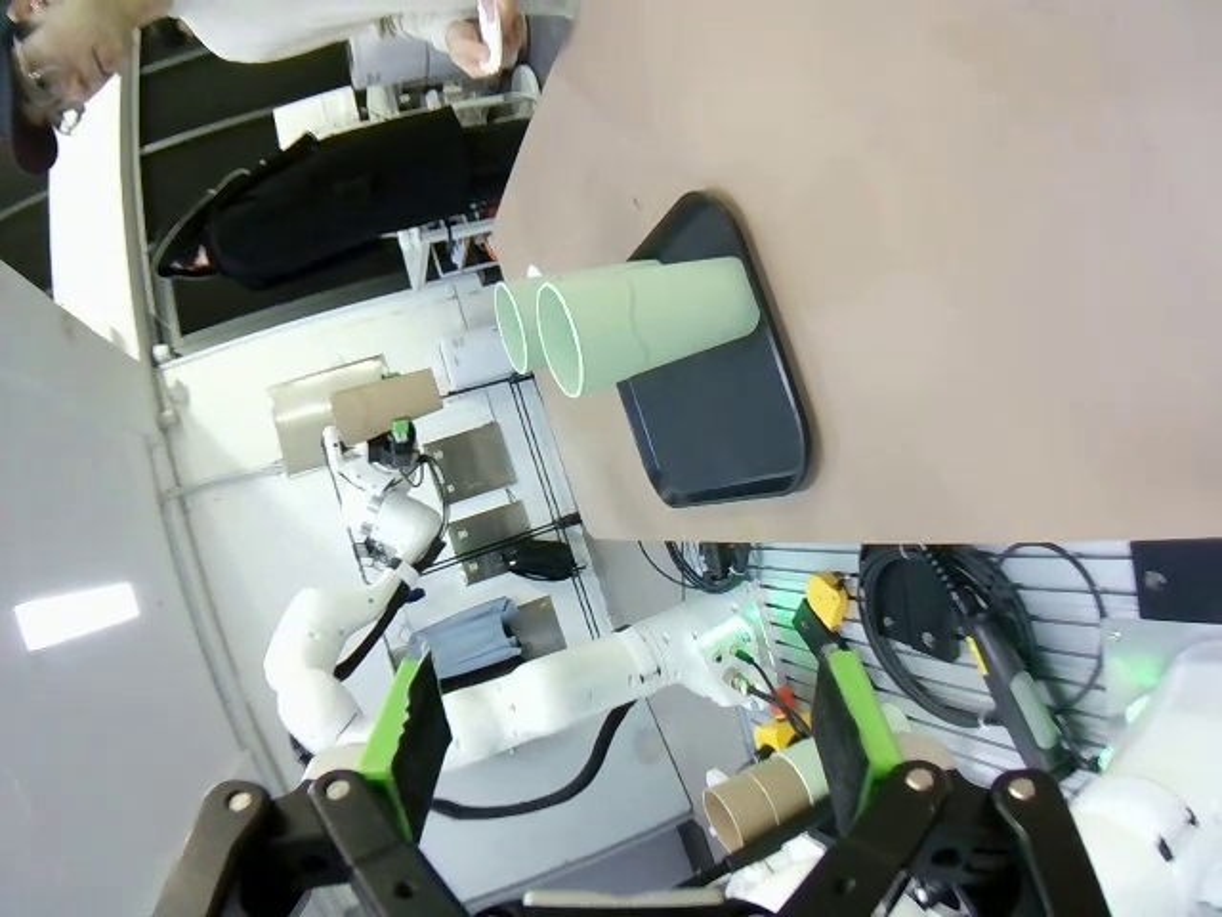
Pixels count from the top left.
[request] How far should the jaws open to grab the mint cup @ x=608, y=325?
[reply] It's about 72 mm across.
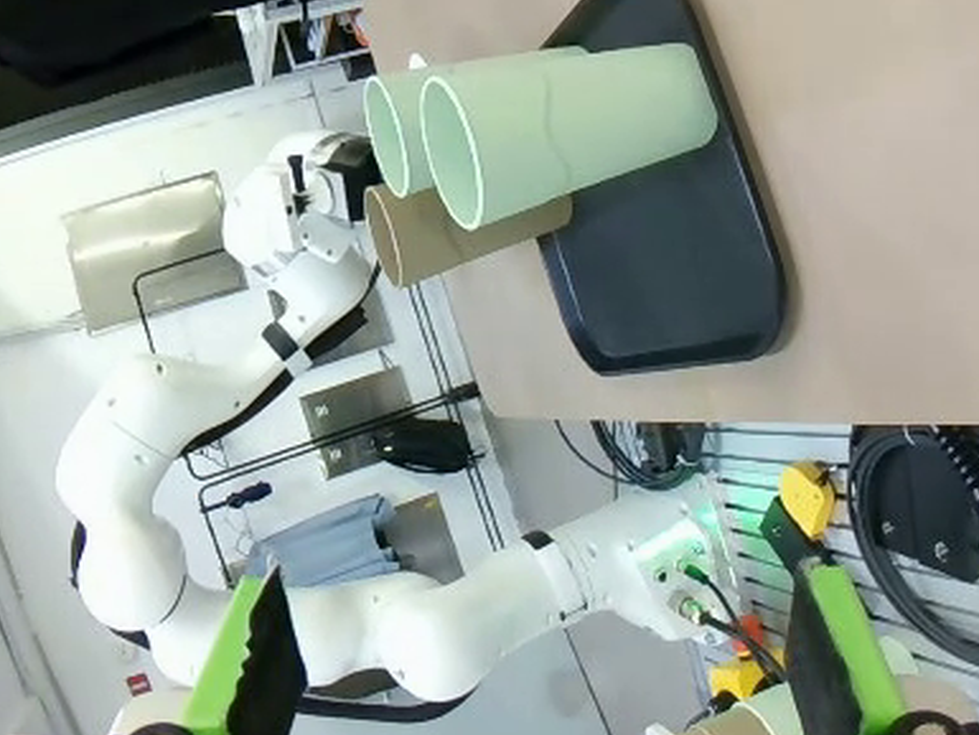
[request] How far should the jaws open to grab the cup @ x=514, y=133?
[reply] It's about 72 mm across.
